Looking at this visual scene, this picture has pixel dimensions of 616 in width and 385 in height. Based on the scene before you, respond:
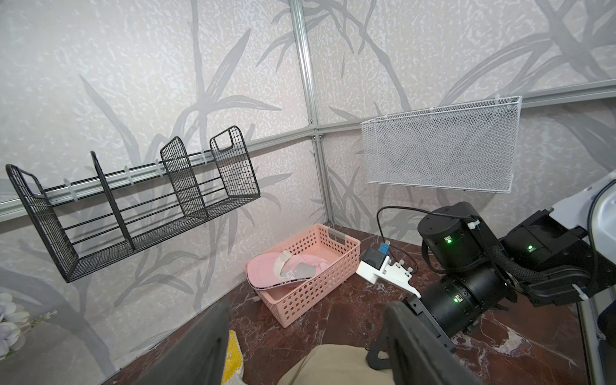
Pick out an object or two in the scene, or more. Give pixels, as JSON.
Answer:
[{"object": "tan cap", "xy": [333, 366]}]

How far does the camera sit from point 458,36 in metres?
0.529

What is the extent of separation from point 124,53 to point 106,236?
390mm

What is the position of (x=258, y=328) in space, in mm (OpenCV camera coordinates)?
(-117, 311, 522)

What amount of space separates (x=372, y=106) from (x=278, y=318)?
65.8 cm

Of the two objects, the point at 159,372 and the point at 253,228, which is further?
the point at 253,228

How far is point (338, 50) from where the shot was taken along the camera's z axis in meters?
0.755

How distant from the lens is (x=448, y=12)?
1.733 feet

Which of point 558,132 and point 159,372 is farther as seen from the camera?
point 558,132

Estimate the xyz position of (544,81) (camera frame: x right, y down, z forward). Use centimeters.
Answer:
(50.2, -21.8, 45.6)

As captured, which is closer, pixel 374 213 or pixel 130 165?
pixel 130 165

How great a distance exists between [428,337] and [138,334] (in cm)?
71.7

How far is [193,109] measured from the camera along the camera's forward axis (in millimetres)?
601

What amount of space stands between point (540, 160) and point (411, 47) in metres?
0.410

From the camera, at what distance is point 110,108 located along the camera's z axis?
1.582 feet

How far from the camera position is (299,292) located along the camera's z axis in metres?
0.511

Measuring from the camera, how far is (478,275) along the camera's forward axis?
270 mm

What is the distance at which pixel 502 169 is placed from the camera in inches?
20.27
